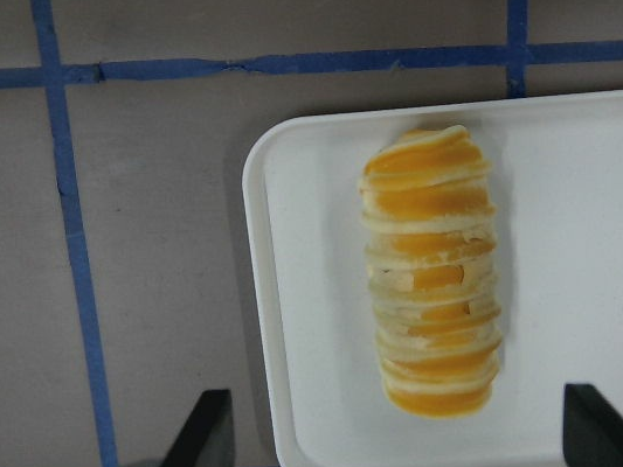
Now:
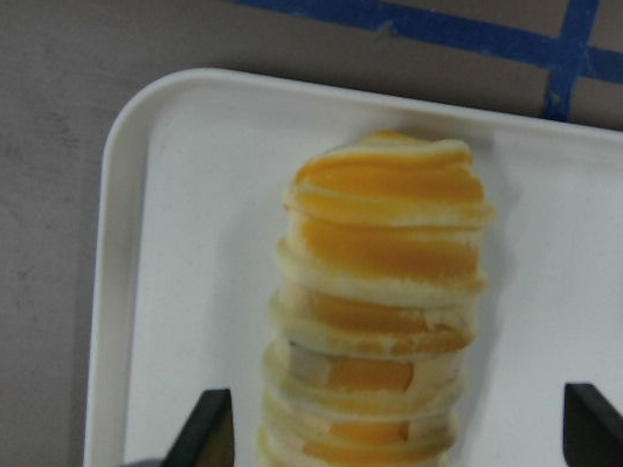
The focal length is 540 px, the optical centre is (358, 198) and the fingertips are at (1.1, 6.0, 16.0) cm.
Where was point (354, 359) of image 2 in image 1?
[426, 269]
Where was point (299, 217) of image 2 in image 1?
[373, 194]
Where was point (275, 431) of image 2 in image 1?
[387, 328]
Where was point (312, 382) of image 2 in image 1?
[404, 290]
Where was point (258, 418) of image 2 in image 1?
[373, 326]
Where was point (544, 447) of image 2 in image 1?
[566, 312]
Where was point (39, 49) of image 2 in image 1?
[184, 131]
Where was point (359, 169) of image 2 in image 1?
[403, 157]
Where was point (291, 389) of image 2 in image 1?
[392, 298]
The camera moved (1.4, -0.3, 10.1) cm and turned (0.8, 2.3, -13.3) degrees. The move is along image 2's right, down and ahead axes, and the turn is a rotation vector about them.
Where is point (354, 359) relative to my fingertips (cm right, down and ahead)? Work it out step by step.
In image 1: (426, 269)
Lens distortion: small
Without the rotation = (426, 269) rotated by (-0.8, -2.3, 13.3) degrees = (385, 288)
Parallax in y = 288 - 359 = -71 px
Pixels from centre = 288 - 198 = 90 px
Depth = (focal length × move down - pixels from centre × move ahead) / parallax = (540 × (-0.3) - 90 × 10.1) / (-71) = (-162 - 909) / (-71) = -1071 / (-71) = 15.1 cm
Right of the camera = (x - centre x) × depth / focal length = (354 - 358) × 15.1 / 540 = -0.1 cm
Down from the camera = (y - centre y) × depth / focal length = (359 - 198) × 15.1 / 540 = 4.5 cm
From the fingertips = (right, down, depth) - fingertips = (-0.1, 4.5, 15.1) - (1.1, 6.0, 16.0) = (-1.2, -1.5, -0.9) cm
Would closing now pinch that exact spot? maybe
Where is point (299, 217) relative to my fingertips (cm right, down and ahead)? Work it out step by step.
In image 1: (373, 194)
Lens distortion: small
Without the rotation = (373, 194) rotated by (-0.8, -2.3, 13.3) degrees = (351, 203)
Parallax in x = 351 - 299 = 52 px
Pixels from centre = 351 - 358 = -7 px
Depth = (focal length × move right - pixels from centre × move ahead) / parallax = (540 × 1.4 - (-7) × 10.1) / 52 = (756 - (-70.7)) / 52 = 826.7 / 52 = 15.9 cm
Right of the camera = (x - centre x) × depth / focal length = (299 - 358) × 15.9 / 540 = -1.7 cm
Down from the camera = (y - centre y) × depth / focal length = (217 - 198) × 15.9 / 540 = 0.6 cm
From the fingertips = (right, down, depth) - fingertips = (-1.7, 0.6, 15.9) - (1.1, 6.0, 16.0) = (-2.8, -5.4, -0.1) cm
Would closing now pinch that exact spot? no
